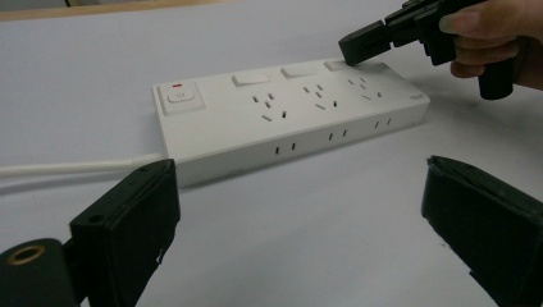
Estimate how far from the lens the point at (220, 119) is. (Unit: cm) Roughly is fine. 19 centimeters
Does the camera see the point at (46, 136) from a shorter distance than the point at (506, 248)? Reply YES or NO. NO
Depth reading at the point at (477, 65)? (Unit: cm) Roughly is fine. 24 centimeters
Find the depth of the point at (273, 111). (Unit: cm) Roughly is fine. 20 centimeters
